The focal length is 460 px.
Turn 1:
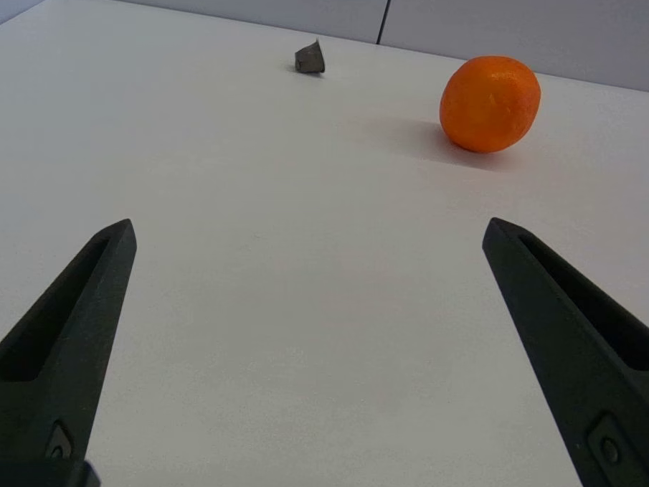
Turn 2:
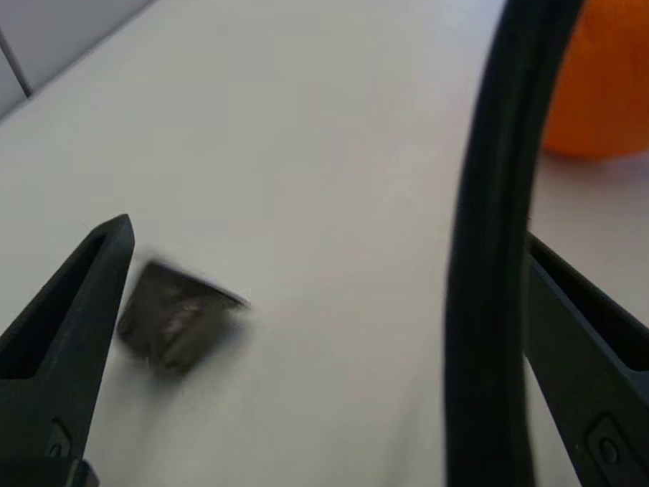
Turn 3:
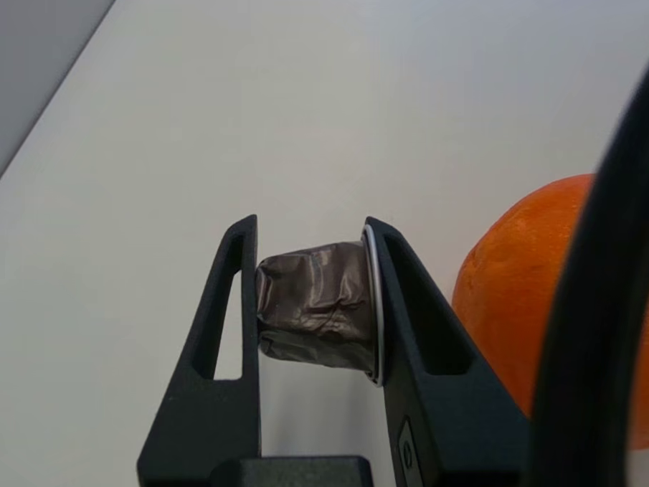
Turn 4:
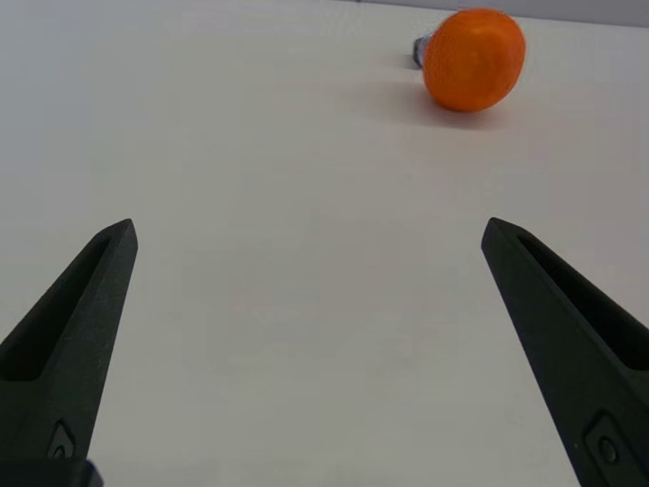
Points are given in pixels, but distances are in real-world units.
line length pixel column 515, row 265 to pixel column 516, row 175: 0.257 m.
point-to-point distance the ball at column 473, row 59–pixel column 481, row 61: 0.006 m.
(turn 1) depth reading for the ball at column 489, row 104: 0.370 m.
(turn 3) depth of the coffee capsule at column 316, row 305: 0.137 m.
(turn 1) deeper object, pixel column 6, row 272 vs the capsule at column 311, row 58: The capsule at column 311, row 58.
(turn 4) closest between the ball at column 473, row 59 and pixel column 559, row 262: Pixel column 559, row 262.
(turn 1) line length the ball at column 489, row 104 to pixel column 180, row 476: 0.334 m.
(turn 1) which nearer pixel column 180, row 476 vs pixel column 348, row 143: Pixel column 180, row 476.
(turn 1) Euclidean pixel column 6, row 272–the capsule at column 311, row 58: 0.362 m.
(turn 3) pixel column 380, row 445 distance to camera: 0.157 m.
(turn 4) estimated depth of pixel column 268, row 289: 0.238 m.
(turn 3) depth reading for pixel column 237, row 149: 0.227 m.
